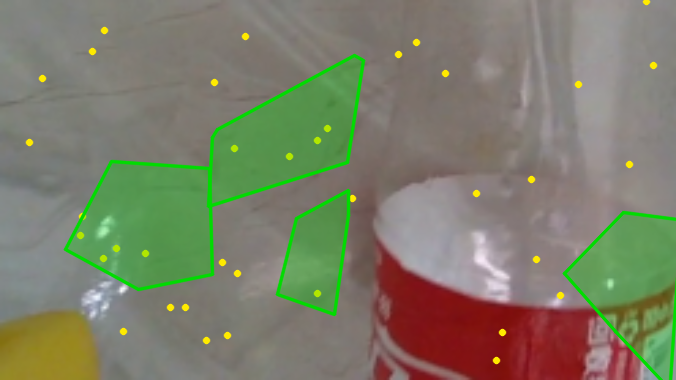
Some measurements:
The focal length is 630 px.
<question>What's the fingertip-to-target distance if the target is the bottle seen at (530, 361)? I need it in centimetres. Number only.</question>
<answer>2.9</answer>
